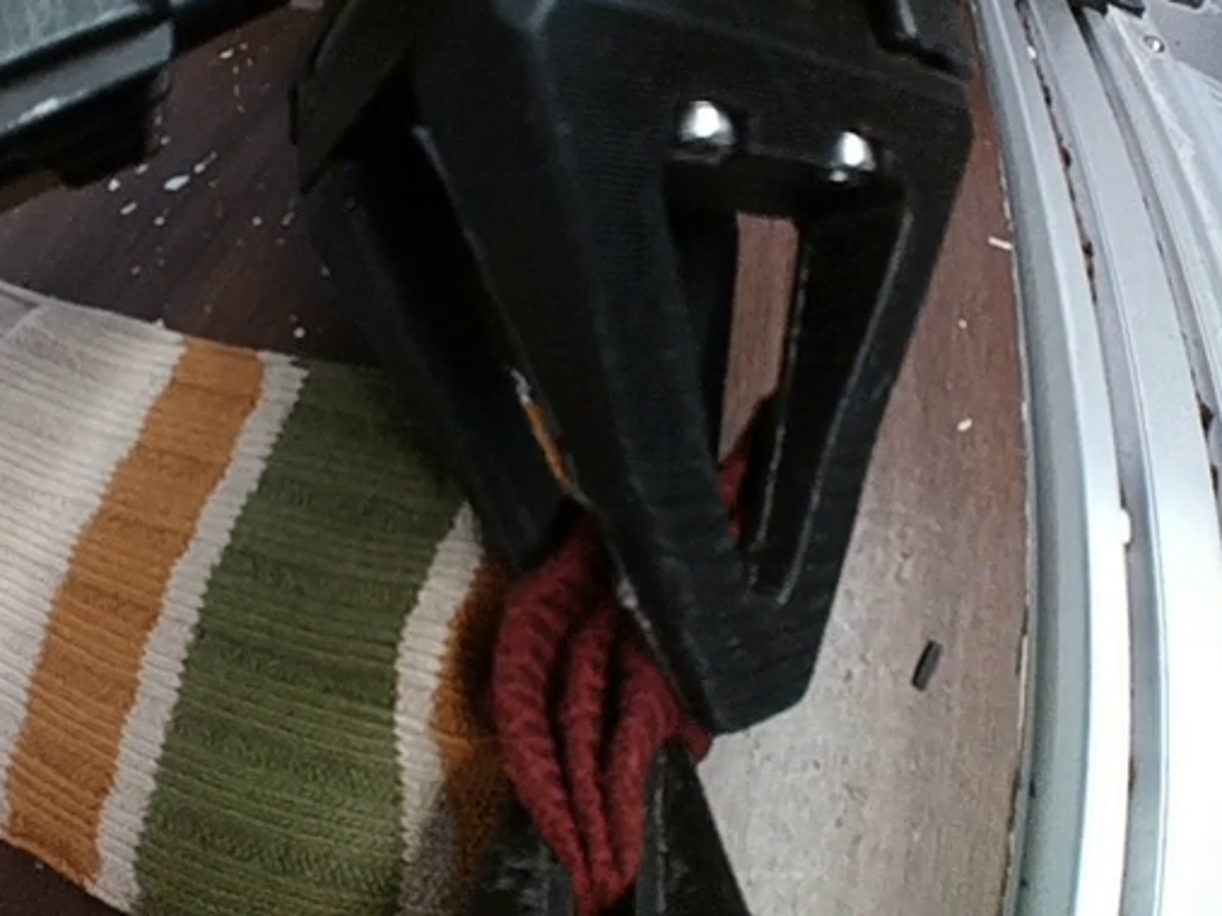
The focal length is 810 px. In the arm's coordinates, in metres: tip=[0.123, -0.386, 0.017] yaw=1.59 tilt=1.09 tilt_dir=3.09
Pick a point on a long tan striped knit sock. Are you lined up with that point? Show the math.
Long tan striped knit sock: at (148, 591)
Where the gripper would land, going straight down: (602, 774)
Gap right in the picture ≈ -0.067 m
Gap up in the picture ≈ 0.020 m
Picture right, in the arm's axes = (cos(yaw), sin(yaw)) = (cos(1.59), sin(1.59)) = (-0.019, 1.000)
Picture up, in the arm's axes = (-sin(yaw), cos(yaw)) = (-1.000, -0.019)
Move = gap right * picture right + gap up * picture up = -0.067 * (-0.019, 1.000) + 0.020 * (-1.000, -0.019) = (-0.019, -0.067) m
New position = tip + move = (0.123, -0.386) + (-0.019, -0.067) = (0.104, -0.453) m
Length of the move = sqrt((-0.019)^2 + (-0.067)^2) = 0.070 m
Lined up (within 0.02 m)? 0.070 >= 0.02, so no
